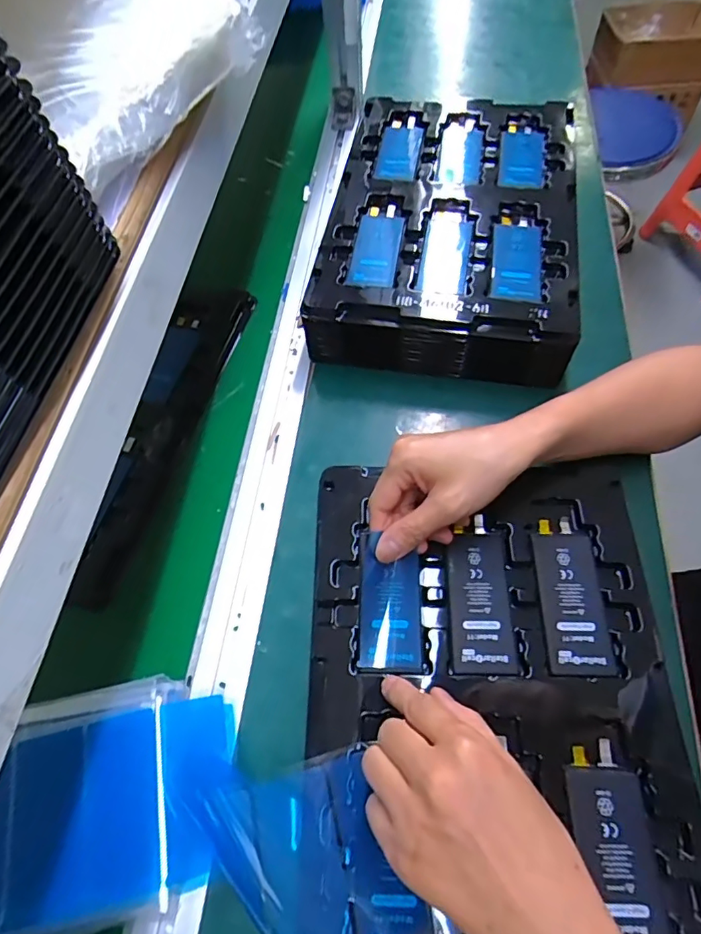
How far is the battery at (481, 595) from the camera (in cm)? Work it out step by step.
Edges: (475, 534), (485, 676)
Actual span ≈ 10.0 cm
Apparent span = sqrt((485 - 475)^2 + (676 - 534)^2) = 142 px
Focal length ≈ 510 px
Depth = focal length * actual span / apparent span = 510 * 10.0 / 142 = 35.9 cm
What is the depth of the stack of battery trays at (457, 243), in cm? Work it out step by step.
Edges: (468, 99), (468, 379)
Actual span ≈ 29.1 cm
Apparent span = 379 - 99 = 280 px
Depth = focal length * actual span / apparent span = 510 * 29.1 / 280 = 53.0 cm
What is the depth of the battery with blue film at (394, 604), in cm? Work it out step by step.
Edges: (377, 533), (372, 673)
Actual span ≈ 9.9 cm
Apparent span = sqrt((377 - 372)^2 + (673 - 533)^2) = 140 px
Depth = focal length * actual span / apparent span = 510 * 9.9 / 140 = 36.1 cm
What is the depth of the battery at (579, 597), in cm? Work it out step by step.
Edges: (547, 519), (570, 676)
Actual span ≈ 11.1 cm
Apparent span = sqrt((570 - 547)^2 + (676 - 519)^2) = 159 px
Depth = focal length * actual span / apparent span = 510 * 11.1 / 159 = 35.6 cm
